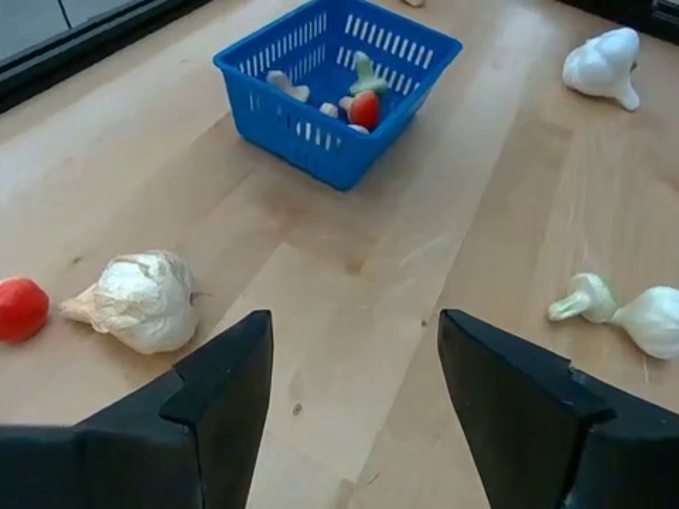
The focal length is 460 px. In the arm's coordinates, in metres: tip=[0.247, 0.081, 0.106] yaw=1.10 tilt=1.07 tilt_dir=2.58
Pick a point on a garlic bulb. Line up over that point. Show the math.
Garlic bulb: at (655, 317)
Going straight down, the gripper lands at: (295, 475)
Offset right in the image ~ 0.187 m
Offset up in the image ~ 0.078 m
Image right, in the arm's axes = (cos(yaw), sin(yaw)) = (cos(1.10), sin(1.10)) = (0.454, 0.891)
Image up, in the arm's axes = (-sin(yaw), cos(yaw)) = (-0.891, 0.454)
Move = offset right * image right + offset up * image up = 0.187 * (0.454, 0.891) + 0.078 * (-0.891, 0.454) = (0.015, 0.202) m
New position = tip + move = (0.247, 0.081) + (0.015, 0.202) = (0.262, 0.283) m
Distance to move = sqrt(0.015**2 + 0.202**2) = 0.203 m
Lined up already (within 0.02 m)? 0.203 >= 0.02, so no
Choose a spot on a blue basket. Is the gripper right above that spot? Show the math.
Blue basket: at (306, 47)
Going straight down, the gripper lands at: (295, 475)
Offset right in the image ~ -0.007 m (as if seen from straight overhead; perspective puts the point's pixel right of the landing spot)
Offset up in the image ~ 0.294 m
Image right, in the arm's axes = (cos(yaw), sin(yaw)) = (cos(1.10), sin(1.10)) = (0.454, 0.891)
Image up, in the arm's axes = (-sin(yaw), cos(yaw)) = (-0.891, 0.454)
Move = offset right * image right + offset up * image up = -0.007 * (0.454, 0.891) + 0.294 * (-0.891, 0.454) = (-0.265, 0.127) m
New position = tip + move = (0.247, 0.081) + (-0.265, 0.127) = (-0.018, 0.208) m
Distance to move = sqrt((-0.265)**2 + 0.127**2) = 0.294 m
Lined up (within 0.02 m)? 0.294 >= 0.02, so no
